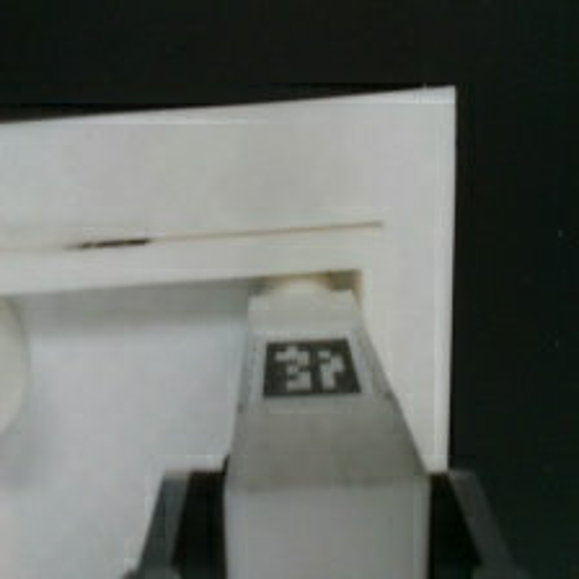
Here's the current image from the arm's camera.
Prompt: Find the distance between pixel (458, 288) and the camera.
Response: 151 millimetres.

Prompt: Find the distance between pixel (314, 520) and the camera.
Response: 63 millimetres.

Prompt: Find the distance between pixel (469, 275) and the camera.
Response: 150 millimetres.

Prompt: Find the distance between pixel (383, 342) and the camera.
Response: 125 millimetres.

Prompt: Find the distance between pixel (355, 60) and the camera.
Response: 141 millimetres.

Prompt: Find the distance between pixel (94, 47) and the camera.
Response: 140 millimetres.

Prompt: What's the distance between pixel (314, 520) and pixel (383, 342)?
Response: 67 millimetres.

